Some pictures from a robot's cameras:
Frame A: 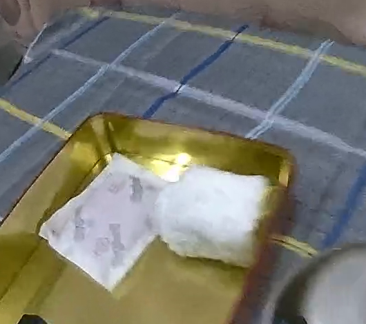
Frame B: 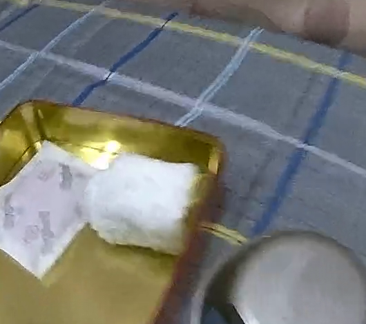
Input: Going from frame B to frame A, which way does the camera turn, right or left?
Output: Left.
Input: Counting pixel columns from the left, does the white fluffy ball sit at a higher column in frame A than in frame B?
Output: Yes.
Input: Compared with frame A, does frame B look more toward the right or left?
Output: Right.
